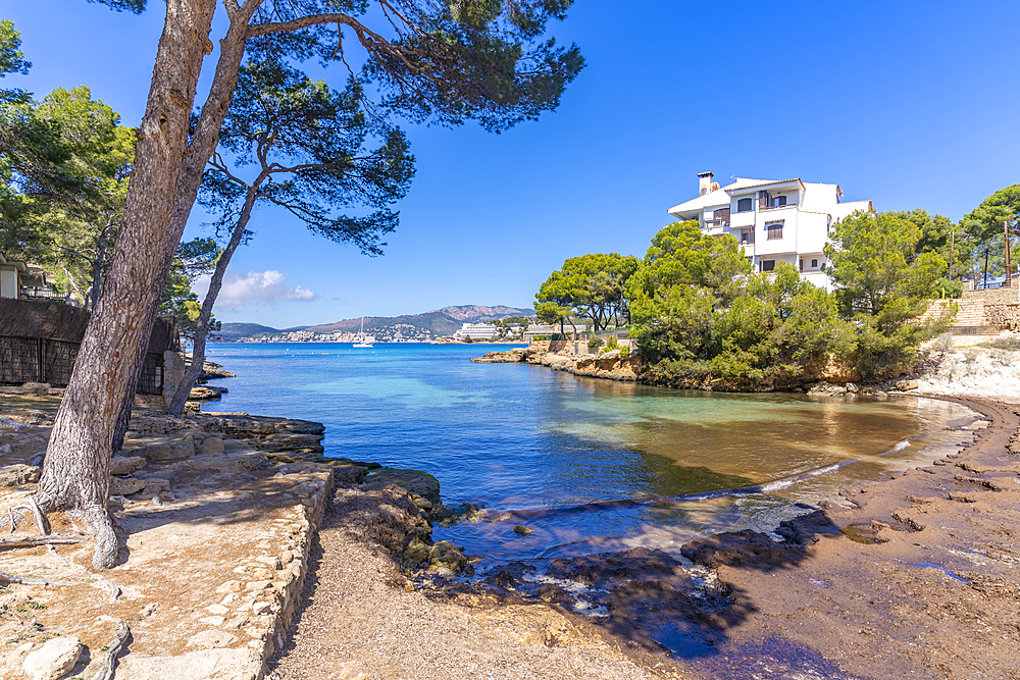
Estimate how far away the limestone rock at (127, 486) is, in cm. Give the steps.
Edge pixels: (109, 484), (145, 486)
Physical span ≈ 40.9 cm
Span in pixels = √((145 − 109)² + (486 − 484)²) = 36 px
Focal length ≈ 460 px
Depth = focal length × physical span ÷ span in pixels = 460 × 40.9 ÷ 36 = 522.6 cm
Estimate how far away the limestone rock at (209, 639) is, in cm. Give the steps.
Edge pixels: (189, 639), (238, 639)
Physical span ≈ 30.2 cm
Span in pixels = 238 − 189 = 49 px
Depth = focal length × physical span ÷ span in pixels = 460 × 30.2 ÷ 49 = 283.5 cm
